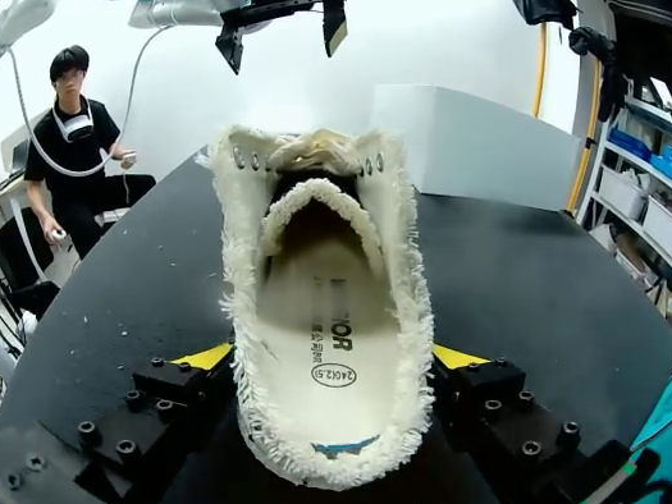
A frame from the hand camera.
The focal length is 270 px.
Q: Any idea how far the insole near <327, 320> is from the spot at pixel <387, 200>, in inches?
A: 2.3 inches.
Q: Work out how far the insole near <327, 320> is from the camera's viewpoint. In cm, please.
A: 12.0 centimeters.
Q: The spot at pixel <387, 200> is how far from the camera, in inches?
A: 4.4 inches.
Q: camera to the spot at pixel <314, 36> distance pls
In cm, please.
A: 110.6 centimeters.
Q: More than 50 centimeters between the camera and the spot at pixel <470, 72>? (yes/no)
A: Yes.
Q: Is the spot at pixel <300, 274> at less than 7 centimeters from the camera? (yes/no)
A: No.
